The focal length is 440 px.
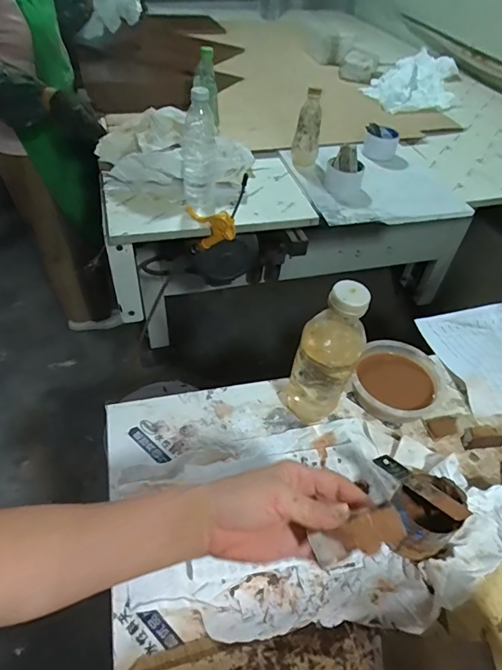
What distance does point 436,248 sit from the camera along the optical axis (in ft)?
5.580

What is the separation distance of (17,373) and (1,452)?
331 millimetres

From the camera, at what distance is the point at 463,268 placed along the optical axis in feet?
5.513

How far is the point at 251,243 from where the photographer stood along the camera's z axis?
1.011 meters

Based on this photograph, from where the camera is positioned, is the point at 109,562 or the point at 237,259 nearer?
the point at 109,562

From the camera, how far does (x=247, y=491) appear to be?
13.07 inches

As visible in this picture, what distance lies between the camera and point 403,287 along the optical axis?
6.410ft

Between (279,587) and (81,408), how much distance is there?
1328 mm

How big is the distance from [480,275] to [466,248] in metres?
0.117

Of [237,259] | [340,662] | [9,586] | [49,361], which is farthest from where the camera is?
[49,361]

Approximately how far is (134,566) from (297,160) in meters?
0.960

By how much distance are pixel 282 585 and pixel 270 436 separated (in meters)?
0.171

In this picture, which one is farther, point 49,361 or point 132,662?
point 49,361

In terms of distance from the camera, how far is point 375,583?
1.482 feet

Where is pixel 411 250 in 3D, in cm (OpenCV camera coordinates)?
(61.5, -32.5, 167.1)

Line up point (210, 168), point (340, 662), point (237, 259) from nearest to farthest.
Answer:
point (340, 662) → point (210, 168) → point (237, 259)

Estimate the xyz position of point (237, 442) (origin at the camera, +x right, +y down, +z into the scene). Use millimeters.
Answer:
(-18, 137, 555)

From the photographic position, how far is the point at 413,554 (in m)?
0.460

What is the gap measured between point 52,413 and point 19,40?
1.133m

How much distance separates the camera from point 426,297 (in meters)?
1.834

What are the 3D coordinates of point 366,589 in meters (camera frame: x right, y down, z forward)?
(0.118, 0.259, 0.446)

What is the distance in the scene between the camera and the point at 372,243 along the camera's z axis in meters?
1.590

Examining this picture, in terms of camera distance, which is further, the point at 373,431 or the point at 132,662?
the point at 373,431
